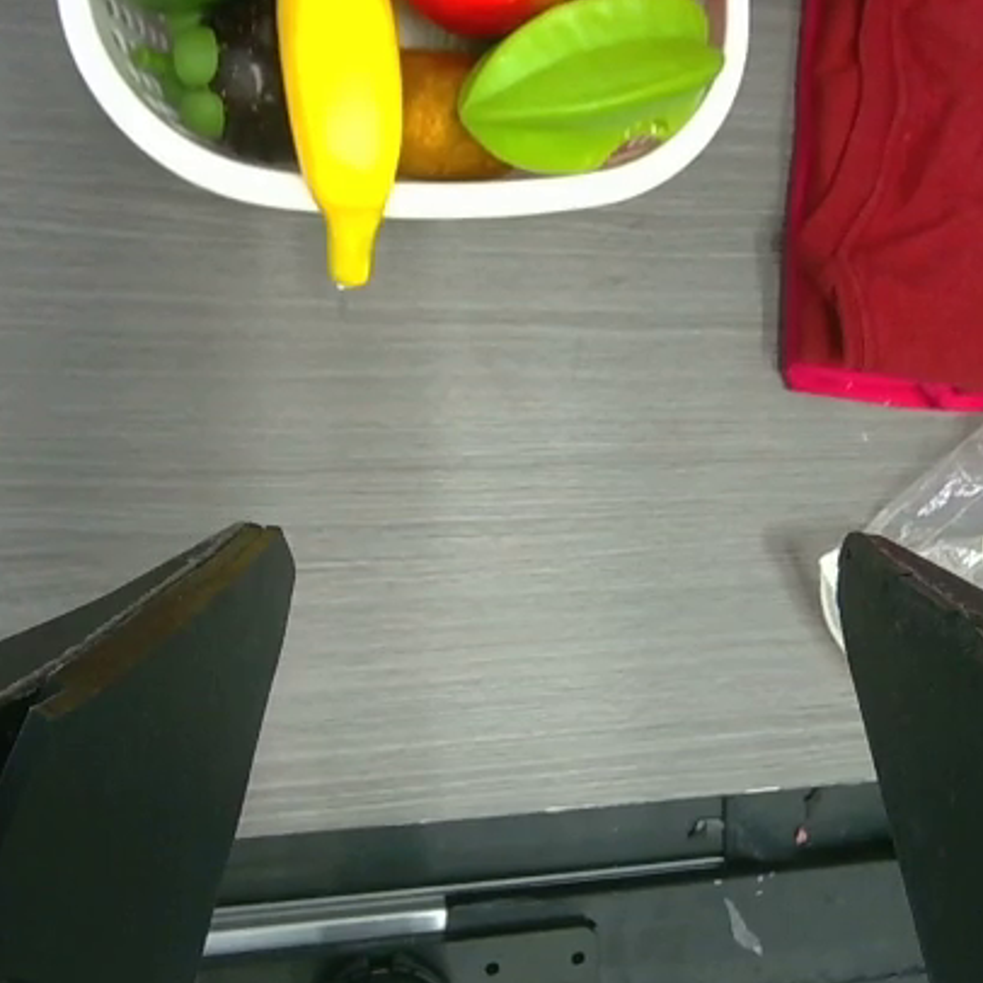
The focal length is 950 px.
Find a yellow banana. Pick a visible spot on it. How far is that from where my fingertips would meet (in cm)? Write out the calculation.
Where the fingertips would meet: pixel (559, 543), depth ≈ 14.9 cm
Yellow banana: pixel (340, 47), depth ≈ 29.2 cm
Forward = object depth - fingertip depth = 29.2 - 14.9 = 14.3 cm
Right of the fingertips ≈ -7.1 cm
Down from the fingertips ≈ -13.5 cm
Total distance = √(forward² + right² + down²) = √(14.3² + (-7.1)² + (-13.5)²) = 20.9 cm
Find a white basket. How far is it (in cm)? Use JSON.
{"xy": [102, 27], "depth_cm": 31.0}
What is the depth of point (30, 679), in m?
0.08
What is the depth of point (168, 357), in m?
0.40
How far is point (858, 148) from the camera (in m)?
0.44
